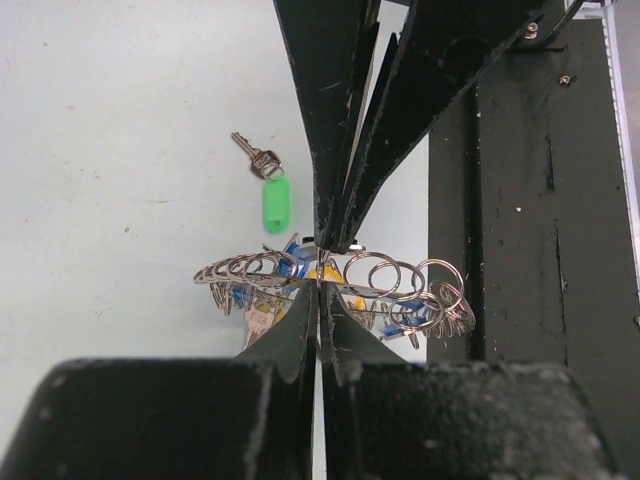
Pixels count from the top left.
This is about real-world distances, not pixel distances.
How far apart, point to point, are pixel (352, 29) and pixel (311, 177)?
About 0.254 m
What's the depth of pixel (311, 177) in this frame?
About 0.331 m
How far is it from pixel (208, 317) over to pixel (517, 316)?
About 0.237 m
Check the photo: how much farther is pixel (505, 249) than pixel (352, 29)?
About 0.233 m
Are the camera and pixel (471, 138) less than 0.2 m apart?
No
